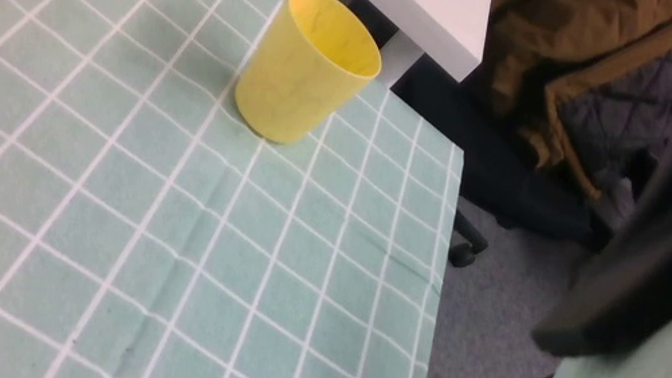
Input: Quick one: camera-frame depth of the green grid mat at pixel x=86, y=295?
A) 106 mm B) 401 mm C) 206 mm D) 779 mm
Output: B) 401 mm
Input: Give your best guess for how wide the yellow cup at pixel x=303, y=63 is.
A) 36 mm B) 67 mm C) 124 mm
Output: B) 67 mm
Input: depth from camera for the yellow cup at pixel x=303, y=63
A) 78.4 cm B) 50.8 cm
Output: B) 50.8 cm
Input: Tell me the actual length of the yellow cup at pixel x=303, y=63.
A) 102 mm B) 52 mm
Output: A) 102 mm
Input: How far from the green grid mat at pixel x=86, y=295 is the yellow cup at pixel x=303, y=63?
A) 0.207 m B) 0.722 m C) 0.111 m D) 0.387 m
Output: A) 0.207 m
